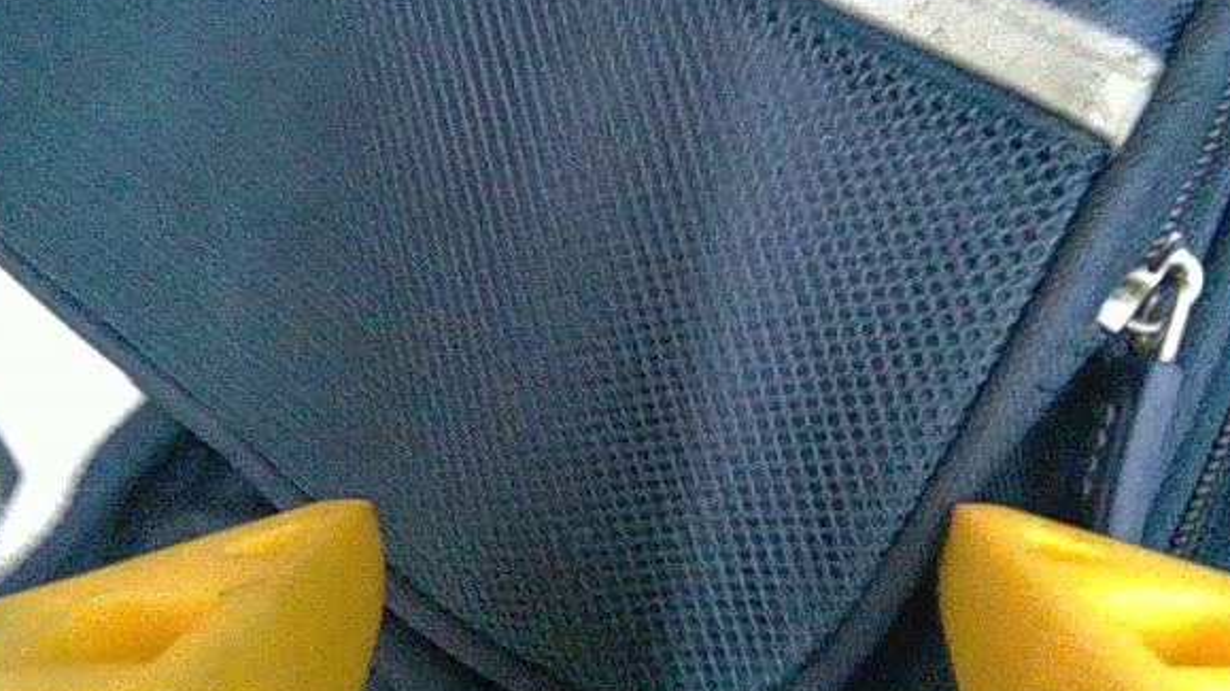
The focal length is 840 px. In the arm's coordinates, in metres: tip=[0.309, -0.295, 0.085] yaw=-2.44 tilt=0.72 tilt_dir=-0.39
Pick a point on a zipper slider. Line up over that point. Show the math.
Zipper slider: at (1152, 300)
Going straight down, the gripper lands at: (707, 525)
Offset right in the picture ≈ 0.054 m
Offset up in the picture ≈ 0.028 m
Picture right, in the arm's axes = (cos(yaw), sin(yaw)) = (cos(-2.44), sin(-2.44)) = (-0.764, -0.645)
Picture up, in the arm's axes = (-sin(yaw), cos(yaw)) = (0.645, -0.764)
Move = offset right × picture right + offset up × picture up = 0.054 × (-0.764, -0.645) + 0.028 × (0.645, -0.764) = (-0.023, -0.056) m
Target = tip + move = (0.309, -0.295) + (-0.023, -0.056) = (0.286, -0.351) m
Length of the move = √((-0.023)² + (-0.056)²) = 0.061 m
Lined up already (within 0.02 m)? 0.061 ≥ 0.02, so no
